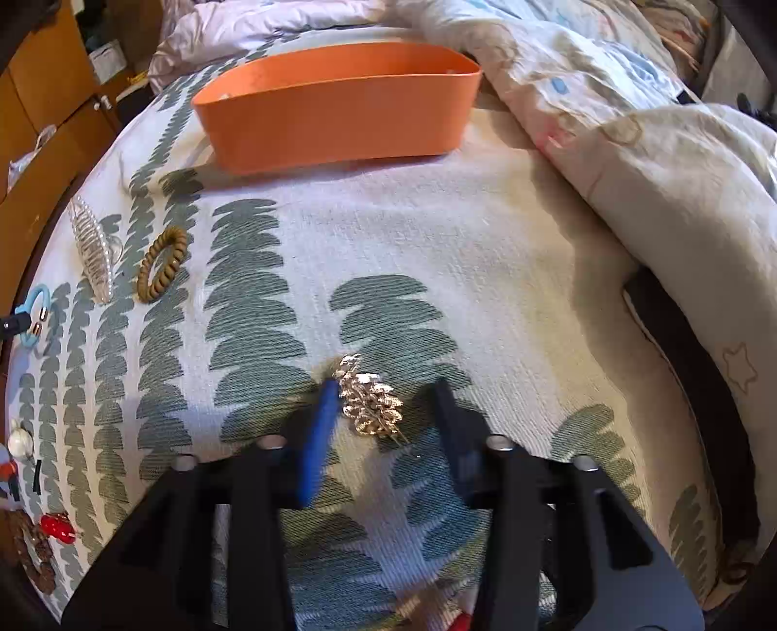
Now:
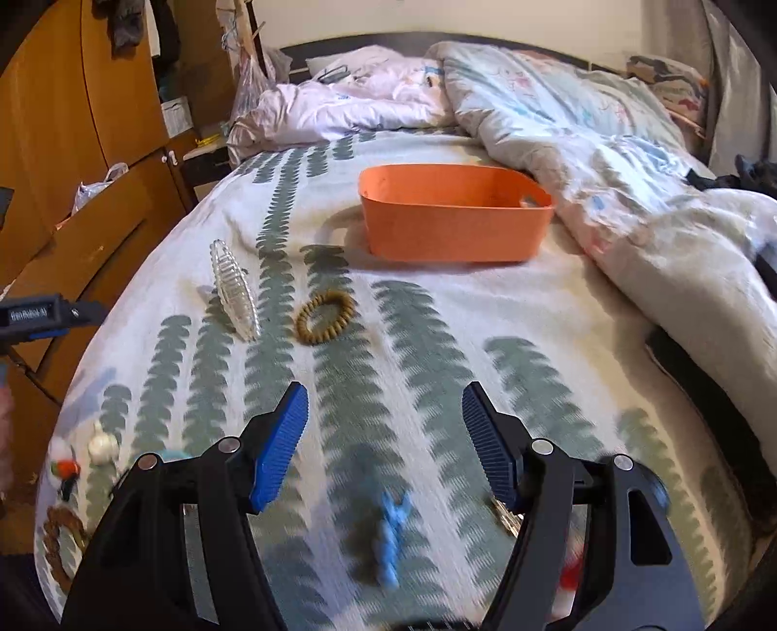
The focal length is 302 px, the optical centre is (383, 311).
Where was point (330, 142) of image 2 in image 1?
[249, 51]
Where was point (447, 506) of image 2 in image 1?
hidden
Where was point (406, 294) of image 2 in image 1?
[248, 218]
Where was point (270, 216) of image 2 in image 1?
[159, 145]
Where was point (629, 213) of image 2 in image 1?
[605, 104]
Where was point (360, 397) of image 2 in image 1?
[164, 379]
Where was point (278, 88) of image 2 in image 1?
[196, 8]
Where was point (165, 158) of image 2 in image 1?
[98, 105]
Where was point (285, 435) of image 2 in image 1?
on the gripper
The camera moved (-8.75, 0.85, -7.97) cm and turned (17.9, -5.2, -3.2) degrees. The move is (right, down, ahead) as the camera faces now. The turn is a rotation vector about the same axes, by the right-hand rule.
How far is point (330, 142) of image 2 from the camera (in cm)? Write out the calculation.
Same point in image 1: (249, 51)
Lens distortion: too large to triangulate
Depth by eye ≈ 72.4 cm
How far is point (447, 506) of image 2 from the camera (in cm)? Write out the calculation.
Same point in image 1: hidden, so can't triangulate
Depth by eye ≈ 13.7 cm
